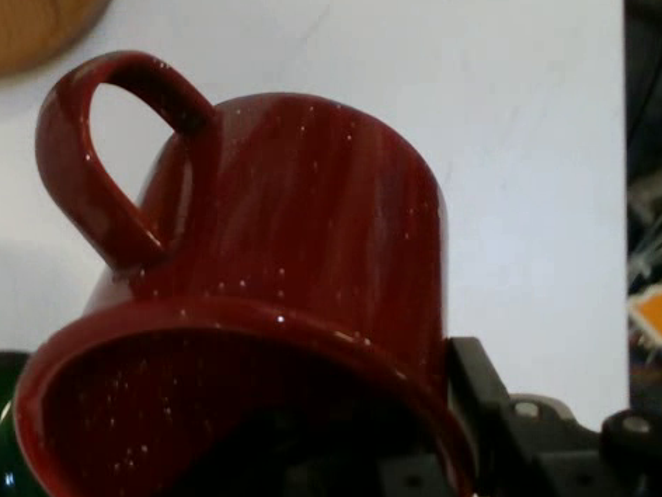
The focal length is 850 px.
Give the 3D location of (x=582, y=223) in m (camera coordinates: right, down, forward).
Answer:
(0.111, -0.011, 0.383)

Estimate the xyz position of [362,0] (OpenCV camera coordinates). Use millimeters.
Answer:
(14, -113, 389)

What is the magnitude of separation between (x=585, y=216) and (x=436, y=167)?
0.068 metres

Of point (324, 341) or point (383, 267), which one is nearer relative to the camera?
point (324, 341)

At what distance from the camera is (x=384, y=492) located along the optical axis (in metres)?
0.109

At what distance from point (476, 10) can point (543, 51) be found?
0.116 feet

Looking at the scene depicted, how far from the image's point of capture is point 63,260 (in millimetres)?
388

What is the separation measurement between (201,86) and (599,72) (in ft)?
0.588

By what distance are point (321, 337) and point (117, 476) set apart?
7.9 centimetres

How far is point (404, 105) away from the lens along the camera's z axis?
0.387 meters

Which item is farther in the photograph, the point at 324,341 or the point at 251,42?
the point at 251,42

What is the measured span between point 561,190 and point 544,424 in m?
0.263

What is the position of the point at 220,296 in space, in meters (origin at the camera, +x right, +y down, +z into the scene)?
(-0.017, 0.008, 0.134)

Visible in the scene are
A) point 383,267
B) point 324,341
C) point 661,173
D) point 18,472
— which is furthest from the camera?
point 661,173

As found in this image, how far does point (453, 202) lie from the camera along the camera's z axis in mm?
384

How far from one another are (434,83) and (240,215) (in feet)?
0.817

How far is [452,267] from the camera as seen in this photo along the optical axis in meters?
0.385

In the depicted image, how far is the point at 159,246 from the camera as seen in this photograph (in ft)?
0.486

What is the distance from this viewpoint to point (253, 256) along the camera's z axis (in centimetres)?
14.6

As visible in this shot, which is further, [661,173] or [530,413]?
[661,173]

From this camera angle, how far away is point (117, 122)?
39.0cm

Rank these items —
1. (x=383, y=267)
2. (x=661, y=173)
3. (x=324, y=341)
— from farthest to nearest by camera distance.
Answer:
1. (x=661, y=173)
2. (x=383, y=267)
3. (x=324, y=341)

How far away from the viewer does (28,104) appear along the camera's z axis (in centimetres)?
39.2
